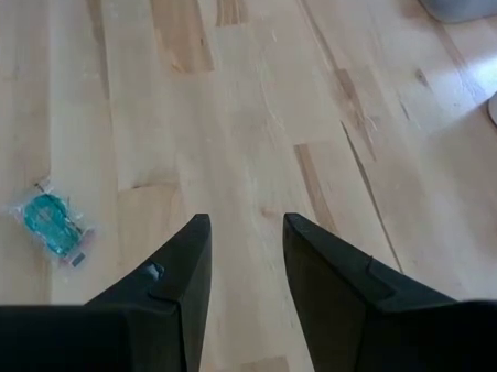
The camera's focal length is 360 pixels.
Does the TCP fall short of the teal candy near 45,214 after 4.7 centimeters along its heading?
yes
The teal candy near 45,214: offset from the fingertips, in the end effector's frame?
left: 12.4 centimeters, down: 5.0 centimeters and forward: 10.9 centimeters
